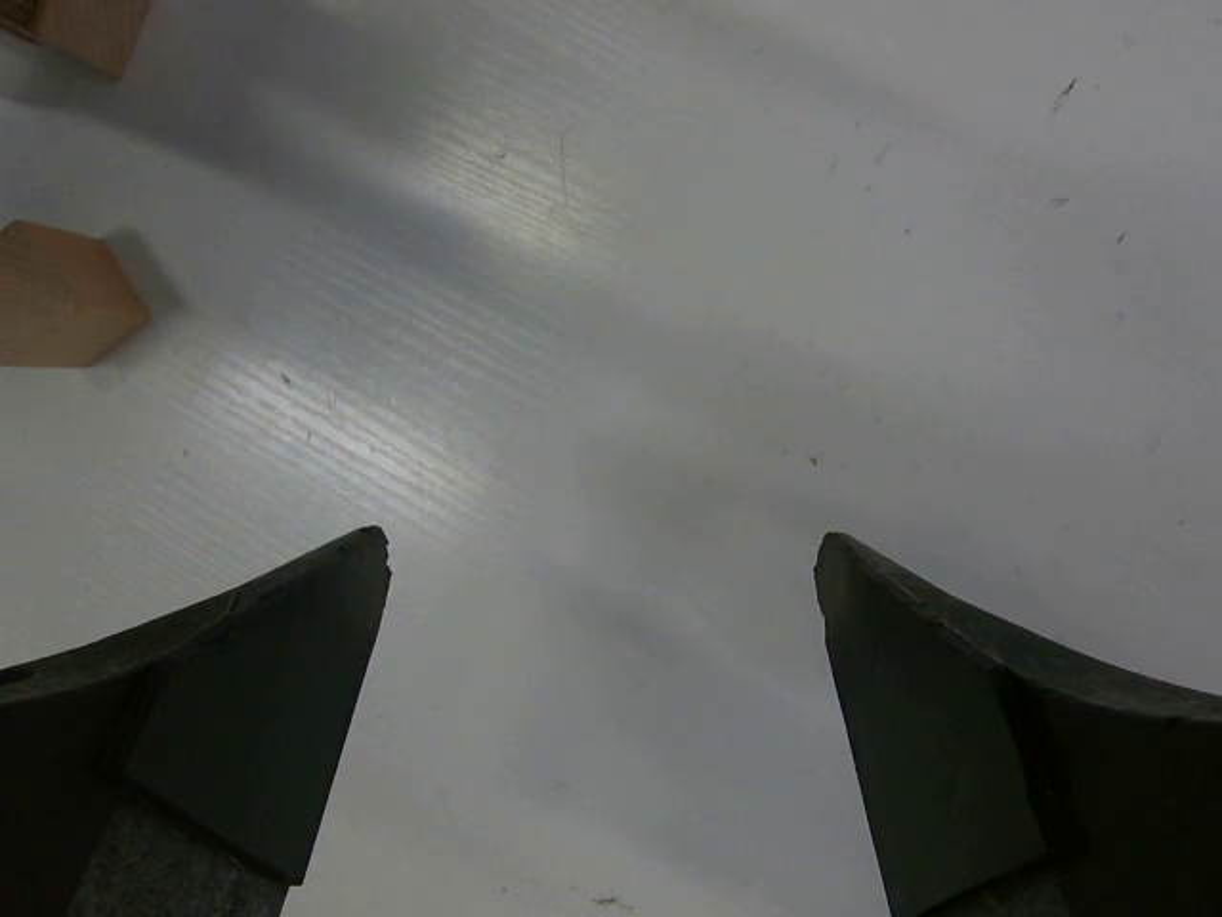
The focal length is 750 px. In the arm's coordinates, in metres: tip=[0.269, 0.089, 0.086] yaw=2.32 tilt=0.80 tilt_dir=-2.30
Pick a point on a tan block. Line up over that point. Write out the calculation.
Tan block: pixel (83, 33)
Where the gripper would land: (635, 495)
Error right in the image ≈ -0.155 m
Error up in the image ≈ 0.132 m
Image right, in the arm's axes = (cos(yaw), sin(yaw)) = (cos(2.32), sin(2.32)) = (-0.681, 0.732)
Image up, in the arm's axes = (-sin(yaw), cos(yaw)) = (-0.732, -0.681)
Move = error right * image right + error up * image up = -0.155 * (-0.681, 0.732) + 0.132 * (-0.732, -0.681) = (0.009, -0.203) m
New position = tip + move = (0.269, 0.089) + (0.009, -0.203) = (0.278, -0.114) m
Length of the move = sqrt(0.009^2 + (-0.203)^2) = 0.203 m
Lined up to begin with (within 0.02 m)? 0.203 >= 0.02, so no
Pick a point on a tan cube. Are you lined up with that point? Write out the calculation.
Tan cube: pixel (69, 304)
Where the gripper would land: (635, 495)
Error right in the image ≈ -0.155 m
Error up in the image ≈ 0.055 m
Image right, in the arm's axes = (cos(yaw), sin(yaw)) = (cos(2.32), sin(2.32)) = (-0.681, 0.732)
Image up, in the arm's axes = (-sin(yaw), cos(yaw)) = (-0.732, -0.681)
Move = error right * image right + error up * image up = -0.155 * (-0.681, 0.732) + 0.055 * (-0.732, -0.681) = (0.065, -0.151) m
New position = tip + move = (0.269, 0.089) + (0.065, -0.151) = (0.334, -0.062) m
Length of the move = sqrt(0.065^2 + (-0.151)^2) = 0.164 m
Lined up (within 0.02 m)? 0.164 >= 0.02, so no
